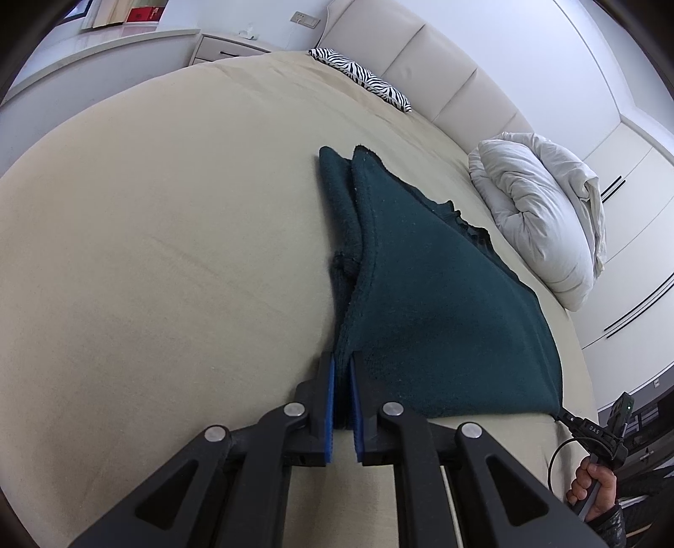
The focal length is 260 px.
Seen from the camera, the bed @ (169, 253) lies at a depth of ten centimetres.
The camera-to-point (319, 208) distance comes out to eighteen centimetres.
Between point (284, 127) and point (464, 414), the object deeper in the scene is point (284, 127).
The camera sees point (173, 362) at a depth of eight centimetres.
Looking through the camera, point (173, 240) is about ten centimetres away.
